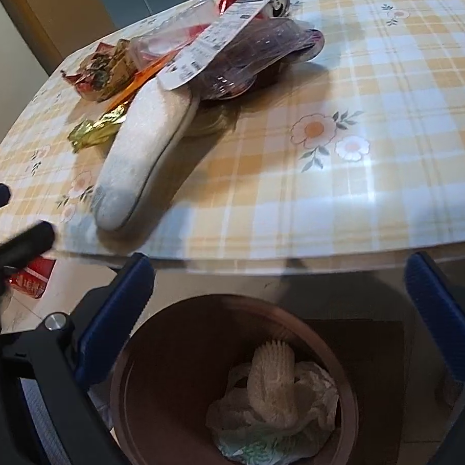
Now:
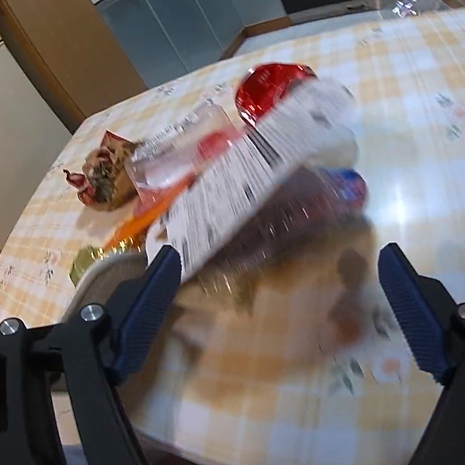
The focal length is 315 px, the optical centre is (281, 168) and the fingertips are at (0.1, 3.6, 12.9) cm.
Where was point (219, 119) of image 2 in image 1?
[212, 8]
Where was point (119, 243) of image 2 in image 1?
[117, 107]
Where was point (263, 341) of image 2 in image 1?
[245, 146]
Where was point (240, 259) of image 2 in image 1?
[231, 75]
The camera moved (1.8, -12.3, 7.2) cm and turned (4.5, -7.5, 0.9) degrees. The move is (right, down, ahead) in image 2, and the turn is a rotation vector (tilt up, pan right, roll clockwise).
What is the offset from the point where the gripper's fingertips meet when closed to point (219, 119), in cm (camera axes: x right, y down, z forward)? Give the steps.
In image 1: (212, 8)
Lens distortion: too large to triangulate
Depth ≈ 32.3 cm
Right of the camera ≈ -6.5 cm
Down from the camera ≈ -5.1 cm
From the fingertips = (right, down, depth) − fingertips = (-6.5, -5.1, 32.3) − (0.1, 3.6, 12.9) = (-6.6, -8.7, 19.4) cm
Between the fingers? no
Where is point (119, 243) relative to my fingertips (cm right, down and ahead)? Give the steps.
In image 1: (117, 107)
Lens distortion: too large to triangulate
Depth ≈ 28.0 cm
Right of the camera ≈ -16.2 cm
Down from the camera ≈ 7.6 cm
From the fingertips = (right, down, depth) − fingertips = (-16.2, 7.6, 28.0) − (0.1, 3.6, 12.9) = (-16.3, 4.0, 15.1) cm
Between the fingers? no
